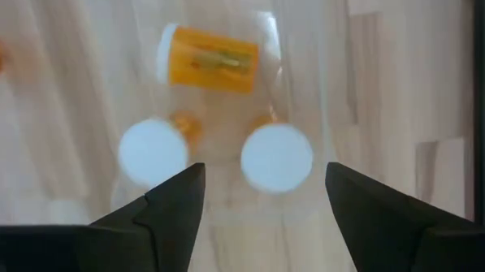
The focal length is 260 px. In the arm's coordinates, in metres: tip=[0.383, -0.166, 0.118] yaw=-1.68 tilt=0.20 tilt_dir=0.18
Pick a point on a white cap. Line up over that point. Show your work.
White cap: at (277, 150)
Where the gripper would land: (264, 141)
Gap right in the picture ≈ 0.009 m
Gap up in the picture ≈ -0.005 m
Picture right, in the arm's axes = (cos(yaw), sin(yaw)) = (cos(-1.68), sin(-1.68)) = (-0.109, -0.994)
Picture up, in the arm's axes = (-sin(yaw), cos(yaw)) = (0.994, -0.109)
Move = gap right × picture right + gap up × picture up = 0.009 × (-0.109, -0.994) + (-0.005) × (0.994, -0.109) = (-0.006, -0.008) m
Target = tip + move = (0.383, -0.166) + (-0.006, -0.008) = (0.377, -0.174) m
Length of the move = √((-0.006)² + (-0.008)²) = 0.010 m
Lined up before the move (within 0.02 m)? 0.010 < 0.02, so yes
